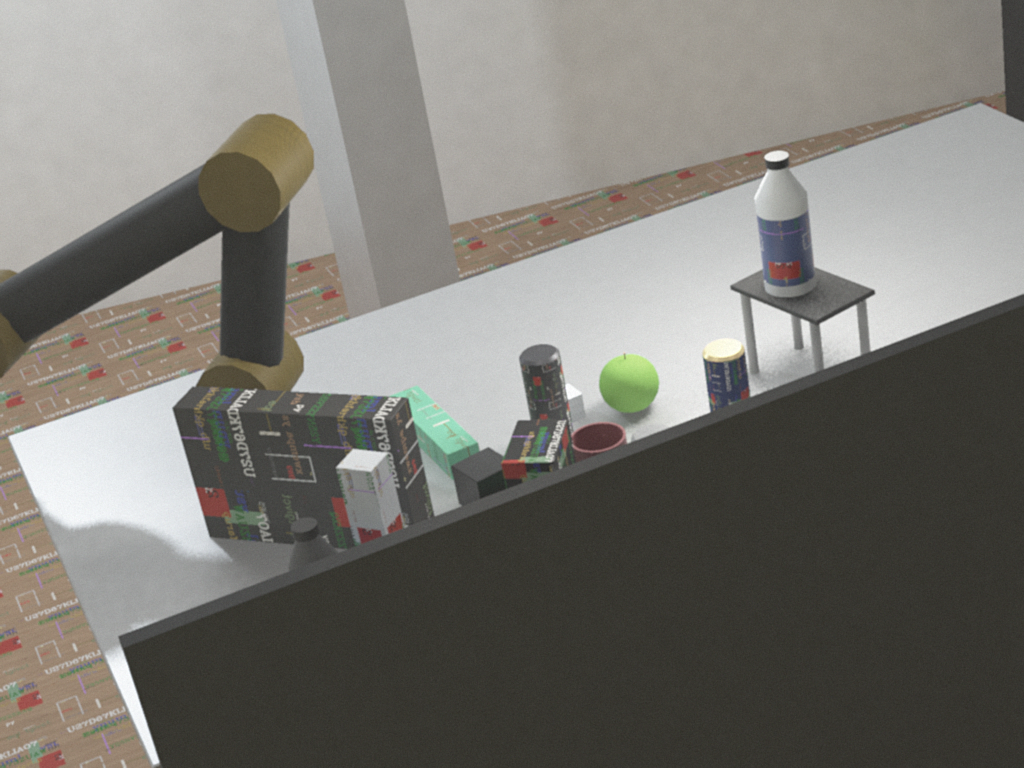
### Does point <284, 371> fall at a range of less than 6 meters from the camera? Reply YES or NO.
YES

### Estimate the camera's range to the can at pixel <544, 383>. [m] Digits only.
2.48

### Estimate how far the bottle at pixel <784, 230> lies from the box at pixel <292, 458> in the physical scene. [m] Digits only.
0.68

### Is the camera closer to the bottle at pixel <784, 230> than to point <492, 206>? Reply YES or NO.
YES

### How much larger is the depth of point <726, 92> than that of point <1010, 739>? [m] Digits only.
2.92

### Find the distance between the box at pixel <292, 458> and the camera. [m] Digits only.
2.36

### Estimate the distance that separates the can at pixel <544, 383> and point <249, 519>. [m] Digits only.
0.41

